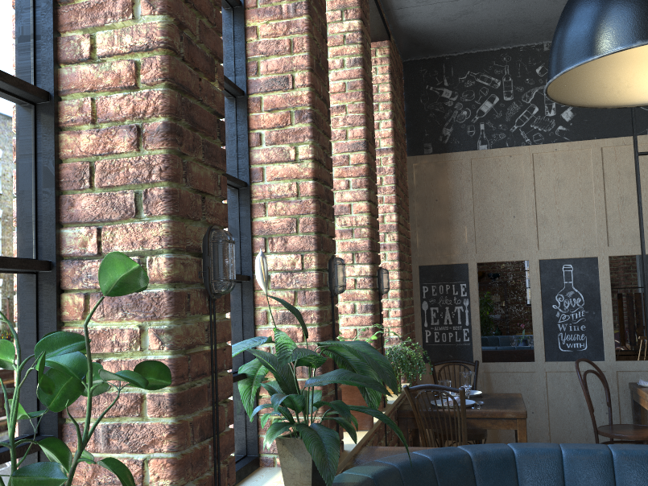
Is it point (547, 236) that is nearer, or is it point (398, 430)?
point (398, 430)

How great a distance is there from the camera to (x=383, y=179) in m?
4.96

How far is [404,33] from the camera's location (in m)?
5.23

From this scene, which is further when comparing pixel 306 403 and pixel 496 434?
pixel 496 434

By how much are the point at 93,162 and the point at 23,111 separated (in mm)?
167

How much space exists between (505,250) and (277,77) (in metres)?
3.38

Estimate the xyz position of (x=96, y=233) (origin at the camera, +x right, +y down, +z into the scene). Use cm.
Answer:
(-45, -2, 138)

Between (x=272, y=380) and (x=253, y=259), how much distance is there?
1.45 ft

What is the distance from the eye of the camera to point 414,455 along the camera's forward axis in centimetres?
263

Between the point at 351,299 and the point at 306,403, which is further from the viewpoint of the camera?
the point at 351,299

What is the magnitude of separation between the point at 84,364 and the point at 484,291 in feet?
15.8

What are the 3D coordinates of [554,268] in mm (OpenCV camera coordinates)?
(1728, 192, 5440)

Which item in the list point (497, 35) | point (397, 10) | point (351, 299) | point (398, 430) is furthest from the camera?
point (497, 35)

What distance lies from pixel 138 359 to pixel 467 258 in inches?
176

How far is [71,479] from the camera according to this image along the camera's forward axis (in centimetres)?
97

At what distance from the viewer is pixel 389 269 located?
4.91m

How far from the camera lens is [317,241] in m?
2.54

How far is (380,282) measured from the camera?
381 cm

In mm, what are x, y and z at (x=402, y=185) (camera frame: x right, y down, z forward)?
(585, -429, 5338)

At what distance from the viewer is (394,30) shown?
5.17 metres

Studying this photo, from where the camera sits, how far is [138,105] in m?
1.38

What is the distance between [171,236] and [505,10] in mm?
4177

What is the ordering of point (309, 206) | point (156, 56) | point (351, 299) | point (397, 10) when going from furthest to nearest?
point (397, 10) > point (351, 299) > point (309, 206) > point (156, 56)
